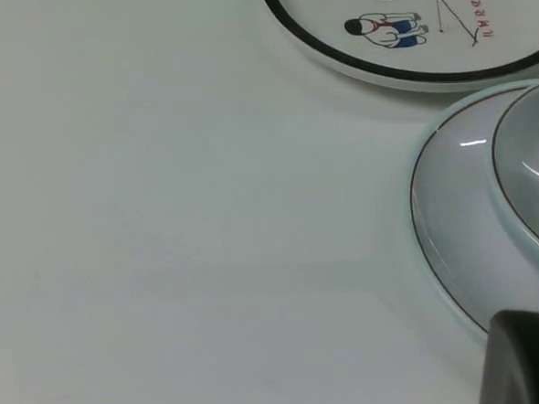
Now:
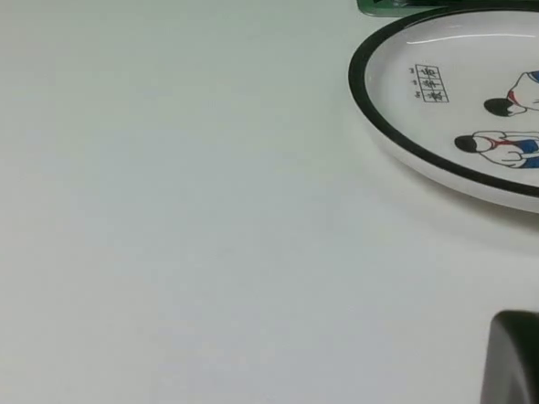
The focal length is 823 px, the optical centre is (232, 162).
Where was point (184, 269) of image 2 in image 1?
[128, 151]
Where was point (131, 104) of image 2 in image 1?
[71, 0]
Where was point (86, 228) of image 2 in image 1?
[46, 120]
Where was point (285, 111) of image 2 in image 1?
[205, 1]
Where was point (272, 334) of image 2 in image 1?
[199, 200]
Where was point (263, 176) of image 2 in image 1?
[188, 65]
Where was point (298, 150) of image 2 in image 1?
[216, 39]
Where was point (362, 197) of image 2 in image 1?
[268, 80]
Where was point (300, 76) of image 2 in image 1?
out of view
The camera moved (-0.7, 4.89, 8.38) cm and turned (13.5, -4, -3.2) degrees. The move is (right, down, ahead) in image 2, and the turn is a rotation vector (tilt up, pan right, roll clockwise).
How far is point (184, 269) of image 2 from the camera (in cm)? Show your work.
In image 1: (128, 151)
Lens distortion: small
Without the rotation = (128, 151) rotated by (-13.5, 4, 3.2) degrees = (180, 343)
Shift in y = 343 - 269 = 74 px
Pixels from centre = 343 - 162 = 181 px
Depth = (focal length * move down - pixels from centre * move ahead) / shift = (823 * 4.89 - 181 * 8.38) / 74 = (4024.47 - 1516.78) / 74 = 2507.69 / 74 = 33.9 cm
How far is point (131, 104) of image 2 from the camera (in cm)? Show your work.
In image 1: (71, 0)
Lens distortion: small
Without the rotation = (71, 0) rotated by (-13.5, 4, 3.2) degrees = (136, 190)
Shift in y = 190 - 104 = 86 px
Pixels from centre = 190 - 162 = 28 px
Depth = (focal length * move down - pixels from centre * move ahead) / shift = (823 * 4.89 - 28 * 8.38) / 86 = (4024.47 - 234.64) / 86 = 3789.83 / 86 = 44.1 cm
